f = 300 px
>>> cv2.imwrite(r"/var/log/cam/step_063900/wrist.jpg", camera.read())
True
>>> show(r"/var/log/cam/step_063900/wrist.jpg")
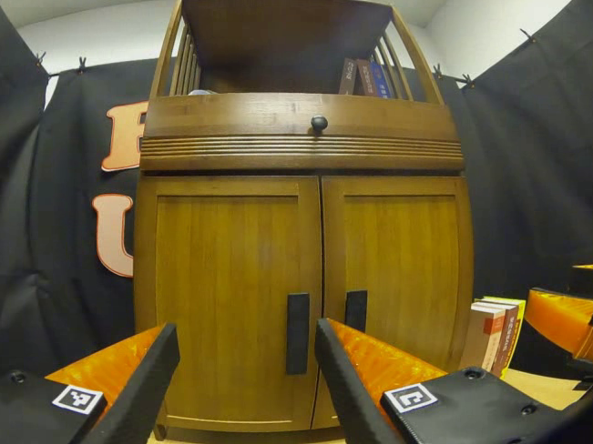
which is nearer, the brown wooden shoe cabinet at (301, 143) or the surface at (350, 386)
The surface at (350, 386) is closer to the camera.
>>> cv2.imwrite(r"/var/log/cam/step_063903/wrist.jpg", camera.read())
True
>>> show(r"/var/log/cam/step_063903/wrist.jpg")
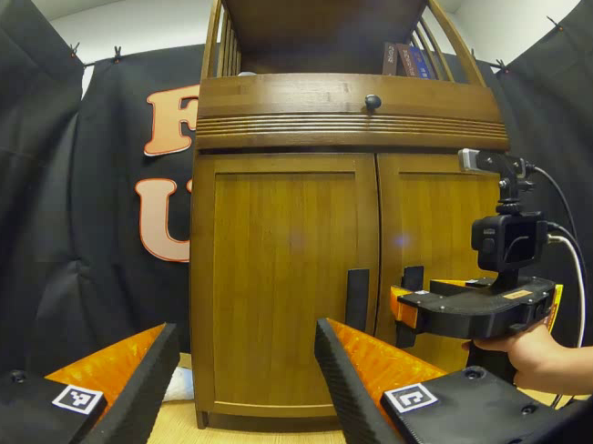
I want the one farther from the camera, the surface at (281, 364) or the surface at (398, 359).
The surface at (281, 364), it's more distant.
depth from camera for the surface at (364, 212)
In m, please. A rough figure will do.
Depth: 0.44 m.
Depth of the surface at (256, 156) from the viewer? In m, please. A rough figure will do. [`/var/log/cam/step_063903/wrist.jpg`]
0.44 m.
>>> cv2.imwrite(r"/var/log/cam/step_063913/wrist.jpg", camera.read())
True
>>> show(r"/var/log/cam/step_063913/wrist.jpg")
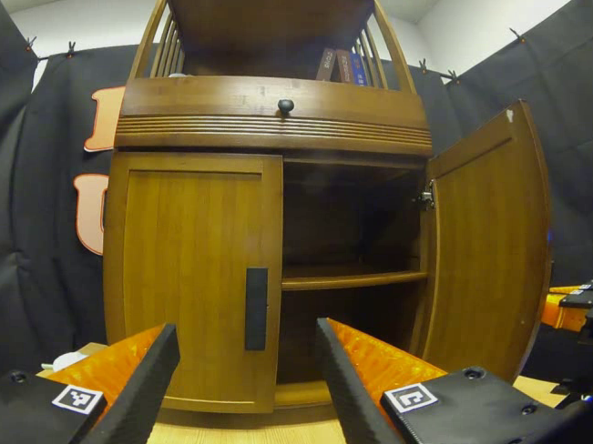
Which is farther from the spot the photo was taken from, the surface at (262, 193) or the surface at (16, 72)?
I think the surface at (16, 72).
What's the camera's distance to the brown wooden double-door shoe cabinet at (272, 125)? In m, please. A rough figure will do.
About 0.46 m from the camera.
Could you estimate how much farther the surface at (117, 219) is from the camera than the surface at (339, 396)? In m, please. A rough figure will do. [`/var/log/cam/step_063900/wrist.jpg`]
Around 0.72 m deeper.
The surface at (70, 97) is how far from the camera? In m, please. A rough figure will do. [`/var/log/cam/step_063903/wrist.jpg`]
Maybe 0.83 m.
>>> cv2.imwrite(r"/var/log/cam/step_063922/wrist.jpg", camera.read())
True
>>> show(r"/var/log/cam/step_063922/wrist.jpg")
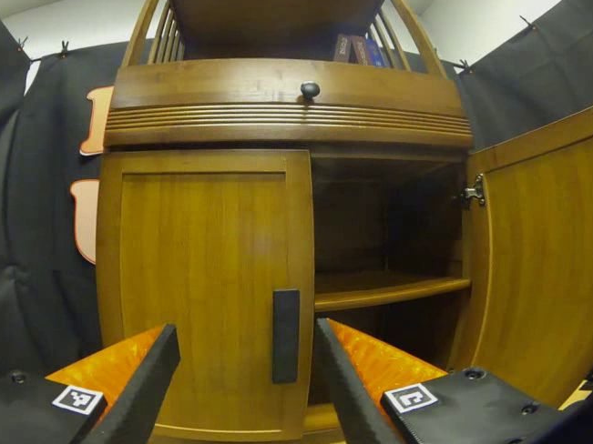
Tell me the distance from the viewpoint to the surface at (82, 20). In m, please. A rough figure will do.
Around 1.25 m.
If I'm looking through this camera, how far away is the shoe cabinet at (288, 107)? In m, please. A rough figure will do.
0.38 m from the camera.
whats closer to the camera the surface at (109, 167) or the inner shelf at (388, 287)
The surface at (109, 167) is nearer.
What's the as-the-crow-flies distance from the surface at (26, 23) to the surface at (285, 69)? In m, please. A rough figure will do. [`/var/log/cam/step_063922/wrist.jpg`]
I get 2.92 m.
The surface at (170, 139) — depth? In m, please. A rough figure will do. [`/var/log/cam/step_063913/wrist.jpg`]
0.42 m.
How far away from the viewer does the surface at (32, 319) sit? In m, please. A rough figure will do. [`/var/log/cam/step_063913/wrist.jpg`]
0.68 m or so.
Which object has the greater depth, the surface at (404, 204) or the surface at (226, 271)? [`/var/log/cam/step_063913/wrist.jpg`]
It would be the surface at (404, 204).
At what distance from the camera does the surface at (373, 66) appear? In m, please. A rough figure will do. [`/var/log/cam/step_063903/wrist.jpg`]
Close to 0.87 m.
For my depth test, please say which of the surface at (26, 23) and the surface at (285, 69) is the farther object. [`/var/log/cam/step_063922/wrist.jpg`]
The surface at (26, 23) is farther.
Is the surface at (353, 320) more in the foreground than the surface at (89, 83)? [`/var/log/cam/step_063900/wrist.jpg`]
Yes.
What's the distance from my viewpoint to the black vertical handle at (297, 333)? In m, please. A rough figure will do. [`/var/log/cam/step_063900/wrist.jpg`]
The black vertical handle at (297, 333) sits about 0.39 m away.
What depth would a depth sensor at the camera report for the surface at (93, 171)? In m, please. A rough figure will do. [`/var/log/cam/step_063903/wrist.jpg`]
The camera is 0.89 m from the surface at (93, 171).
